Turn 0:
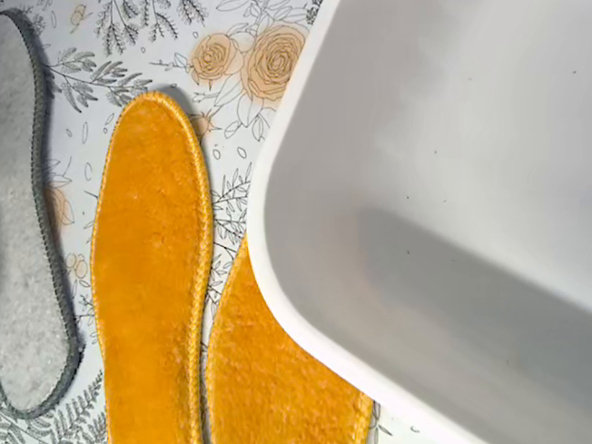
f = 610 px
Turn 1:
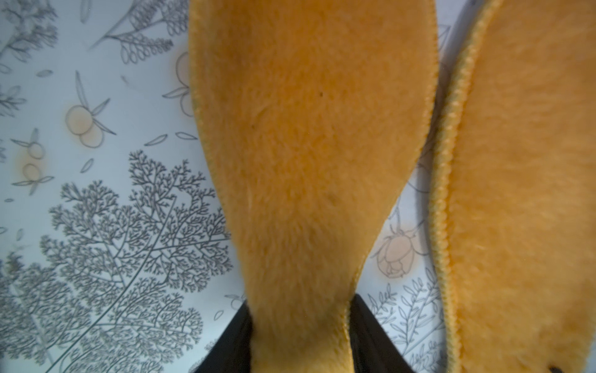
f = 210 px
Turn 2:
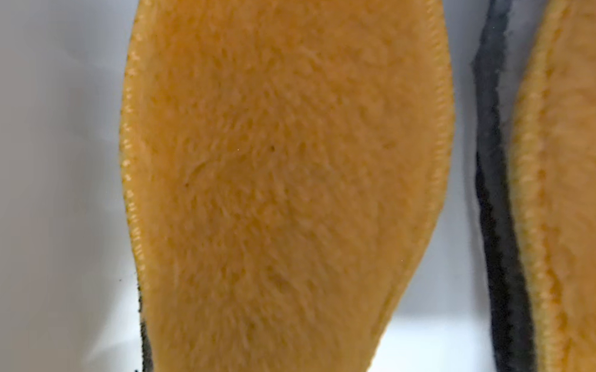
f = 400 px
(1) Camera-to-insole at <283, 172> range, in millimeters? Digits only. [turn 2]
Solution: 95
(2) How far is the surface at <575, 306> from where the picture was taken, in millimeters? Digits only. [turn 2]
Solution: 109
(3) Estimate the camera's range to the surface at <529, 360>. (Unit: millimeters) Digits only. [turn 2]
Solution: 117
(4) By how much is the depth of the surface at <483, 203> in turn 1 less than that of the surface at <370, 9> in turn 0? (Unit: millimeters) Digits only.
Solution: 158
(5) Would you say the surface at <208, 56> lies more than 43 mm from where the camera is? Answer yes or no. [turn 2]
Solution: yes
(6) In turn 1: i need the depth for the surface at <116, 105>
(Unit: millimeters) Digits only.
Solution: 78
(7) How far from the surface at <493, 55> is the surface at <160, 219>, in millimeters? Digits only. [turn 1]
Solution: 134
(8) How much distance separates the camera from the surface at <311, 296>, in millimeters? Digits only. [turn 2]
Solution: 93
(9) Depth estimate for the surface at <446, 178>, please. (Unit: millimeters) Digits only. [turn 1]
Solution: 75
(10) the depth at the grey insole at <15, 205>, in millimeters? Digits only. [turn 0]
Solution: 363
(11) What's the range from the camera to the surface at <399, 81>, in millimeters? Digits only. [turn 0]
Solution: 261
